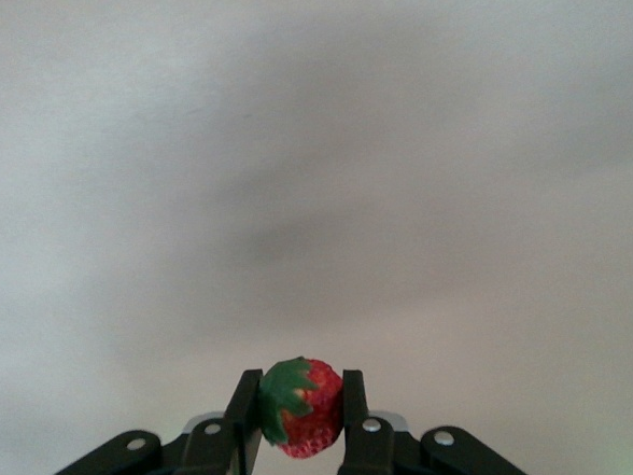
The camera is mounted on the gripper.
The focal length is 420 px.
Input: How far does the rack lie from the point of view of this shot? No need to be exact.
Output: I can't tell, because I don't see any rack.
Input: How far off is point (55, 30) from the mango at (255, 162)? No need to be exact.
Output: The camera can't see the mango from here.
